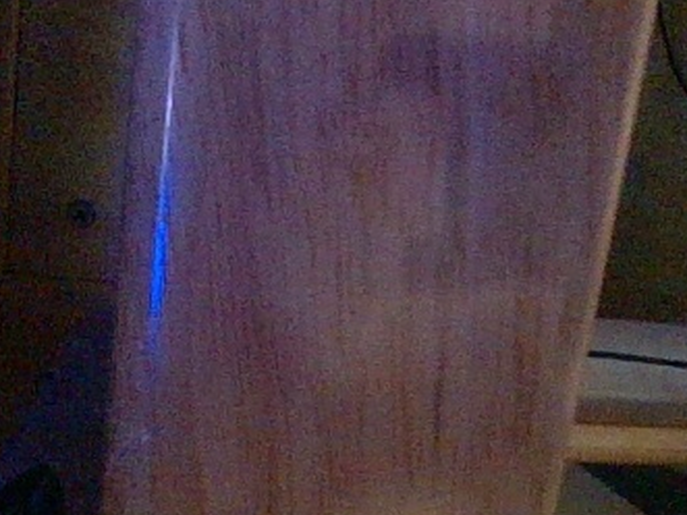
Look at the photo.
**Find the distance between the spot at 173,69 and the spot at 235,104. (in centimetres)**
0.6 cm

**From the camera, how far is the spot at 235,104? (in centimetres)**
7.4 cm

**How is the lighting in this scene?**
The scene is dimly lit, with dark areas in the background.

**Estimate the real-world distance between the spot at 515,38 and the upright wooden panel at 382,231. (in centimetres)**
2.1 cm

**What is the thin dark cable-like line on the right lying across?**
It lies across a pale, greyish surface to the right of the large board.

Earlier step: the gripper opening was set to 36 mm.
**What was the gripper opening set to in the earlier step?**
36 mm

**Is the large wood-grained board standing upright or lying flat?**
Standing upright

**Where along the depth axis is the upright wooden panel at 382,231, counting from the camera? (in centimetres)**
7.7 cm

